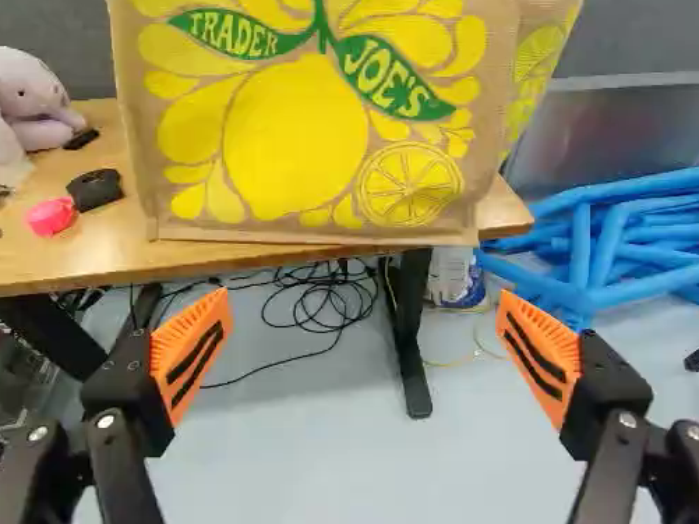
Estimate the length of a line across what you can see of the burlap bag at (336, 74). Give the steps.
True span ≈ 43.8 cm
Edge pixels: (114, 61), (546, 87)
Apparent span = sqrt((546 - 114)^2 + (87 - 61)^2) = 433 px
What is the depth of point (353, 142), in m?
0.396
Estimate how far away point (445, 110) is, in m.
0.364
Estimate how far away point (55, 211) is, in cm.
45.3
